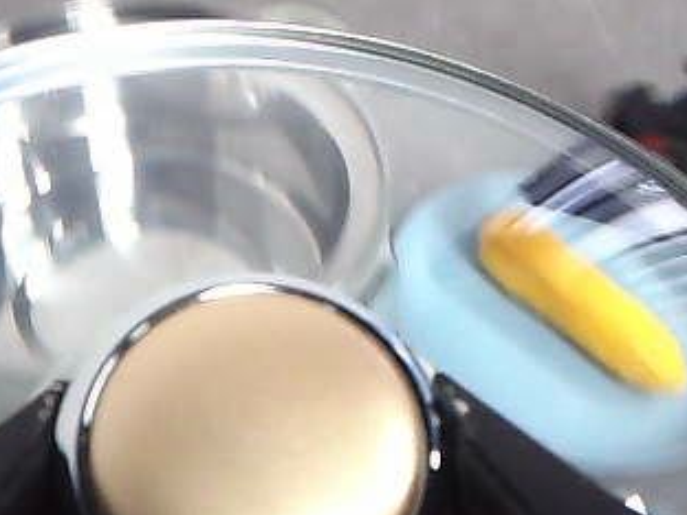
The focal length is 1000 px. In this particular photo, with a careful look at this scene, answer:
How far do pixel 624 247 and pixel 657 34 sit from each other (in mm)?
594

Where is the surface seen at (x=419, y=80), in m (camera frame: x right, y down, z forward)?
(0.014, -0.033, 0.187)

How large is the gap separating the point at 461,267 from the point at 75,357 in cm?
37.7

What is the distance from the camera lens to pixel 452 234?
56.0cm

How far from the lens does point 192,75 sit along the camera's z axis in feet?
0.642

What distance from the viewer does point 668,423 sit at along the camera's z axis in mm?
503

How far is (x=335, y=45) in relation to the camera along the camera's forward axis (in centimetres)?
18.8

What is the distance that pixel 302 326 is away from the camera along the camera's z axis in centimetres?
10.7

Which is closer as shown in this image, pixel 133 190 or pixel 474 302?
pixel 133 190

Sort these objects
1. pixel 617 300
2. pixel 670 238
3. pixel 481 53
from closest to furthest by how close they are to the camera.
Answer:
pixel 670 238 → pixel 617 300 → pixel 481 53

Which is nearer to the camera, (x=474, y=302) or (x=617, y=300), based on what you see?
(x=617, y=300)

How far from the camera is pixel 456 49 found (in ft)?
2.377

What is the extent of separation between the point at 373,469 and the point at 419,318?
432 mm

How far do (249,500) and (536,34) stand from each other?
687 mm

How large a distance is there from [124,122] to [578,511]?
0.131 metres

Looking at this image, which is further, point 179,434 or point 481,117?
point 481,117

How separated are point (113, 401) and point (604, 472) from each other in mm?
423

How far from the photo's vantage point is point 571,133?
0.184 metres

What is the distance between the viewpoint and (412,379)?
10.6cm

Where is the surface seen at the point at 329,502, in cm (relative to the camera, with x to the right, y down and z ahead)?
(-0.1, 2.4, 9.8)

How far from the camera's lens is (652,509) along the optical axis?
481 mm

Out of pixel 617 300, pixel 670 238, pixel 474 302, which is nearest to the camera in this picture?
pixel 670 238

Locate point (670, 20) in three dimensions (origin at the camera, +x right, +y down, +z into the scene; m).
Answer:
(0.240, -0.175, 0.758)
